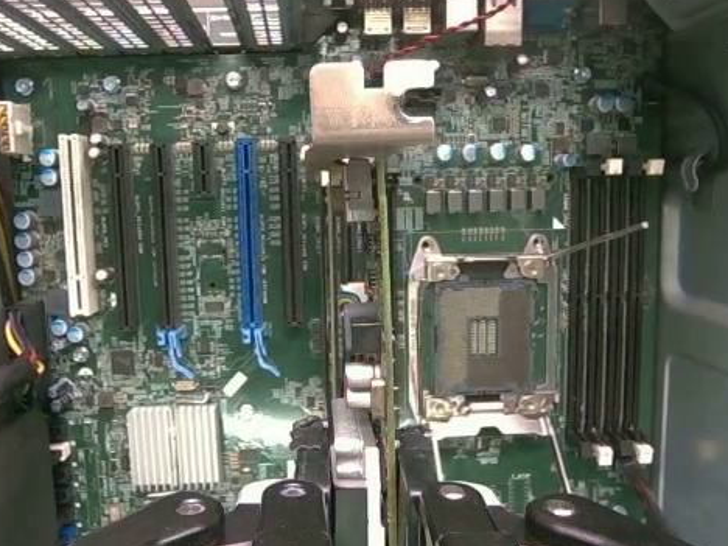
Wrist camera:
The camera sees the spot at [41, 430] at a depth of 27.3 centimetres.
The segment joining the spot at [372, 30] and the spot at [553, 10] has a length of 8.8 centimetres.
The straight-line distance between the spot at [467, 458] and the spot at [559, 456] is 4.6 centimetres.
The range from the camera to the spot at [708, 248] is 29.1 centimetres.
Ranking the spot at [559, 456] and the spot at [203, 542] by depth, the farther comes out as the spot at [559, 456].
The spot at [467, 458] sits 32.3 centimetres from the camera.
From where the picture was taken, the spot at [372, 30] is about 27.8 centimetres away.
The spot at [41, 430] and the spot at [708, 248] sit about 31.9 centimetres from each other.
